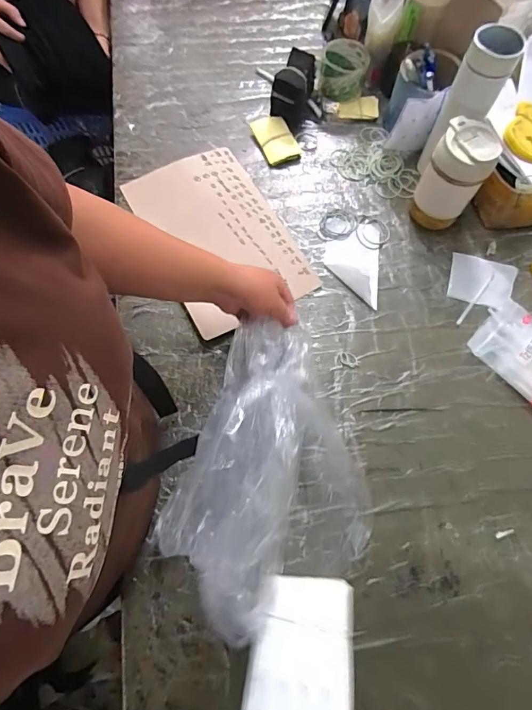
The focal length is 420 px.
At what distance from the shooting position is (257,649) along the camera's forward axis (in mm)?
437

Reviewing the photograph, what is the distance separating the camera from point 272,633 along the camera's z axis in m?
0.44

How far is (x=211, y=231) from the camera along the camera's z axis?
0.67 metres

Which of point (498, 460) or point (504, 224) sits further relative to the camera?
point (504, 224)

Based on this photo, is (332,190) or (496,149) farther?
(332,190)

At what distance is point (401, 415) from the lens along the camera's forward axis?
580 millimetres

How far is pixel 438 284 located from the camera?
0.65 metres

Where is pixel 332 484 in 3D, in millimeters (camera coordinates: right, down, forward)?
(85, 161, 546)

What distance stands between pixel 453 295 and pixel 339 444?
0.29 meters

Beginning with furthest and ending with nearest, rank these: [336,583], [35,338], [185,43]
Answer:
[185,43] > [336,583] > [35,338]

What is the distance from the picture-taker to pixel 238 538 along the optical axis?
476 mm

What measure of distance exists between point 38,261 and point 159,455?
0.722ft

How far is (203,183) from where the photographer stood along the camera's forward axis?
2.244ft

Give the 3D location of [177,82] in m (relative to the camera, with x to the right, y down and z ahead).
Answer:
(-0.166, -0.516, 0.758)

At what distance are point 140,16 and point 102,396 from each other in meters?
0.91

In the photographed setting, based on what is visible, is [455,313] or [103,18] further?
[103,18]

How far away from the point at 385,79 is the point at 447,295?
0.45 metres

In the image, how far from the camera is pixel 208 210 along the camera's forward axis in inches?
26.53

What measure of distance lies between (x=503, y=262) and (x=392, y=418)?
12.69 inches

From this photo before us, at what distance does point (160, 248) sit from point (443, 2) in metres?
0.59

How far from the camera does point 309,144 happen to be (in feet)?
2.37

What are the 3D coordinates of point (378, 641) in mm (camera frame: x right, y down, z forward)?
(127, 318, 495)

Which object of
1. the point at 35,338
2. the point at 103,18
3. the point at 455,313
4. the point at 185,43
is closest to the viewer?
the point at 35,338
